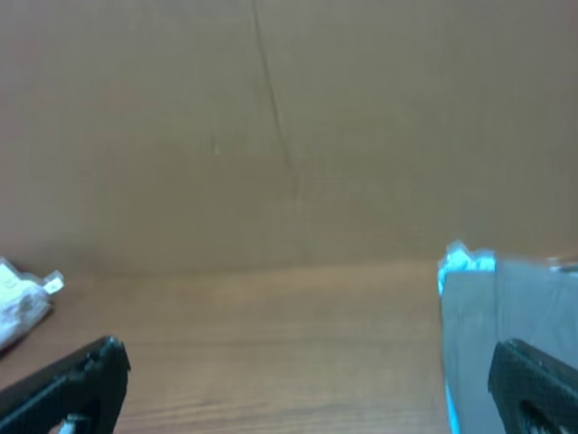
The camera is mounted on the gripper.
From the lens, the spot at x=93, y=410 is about 0.08 m away.
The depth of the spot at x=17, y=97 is 0.57 m.
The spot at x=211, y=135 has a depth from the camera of 0.56 m.
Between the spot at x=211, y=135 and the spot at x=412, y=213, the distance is 0.32 m.
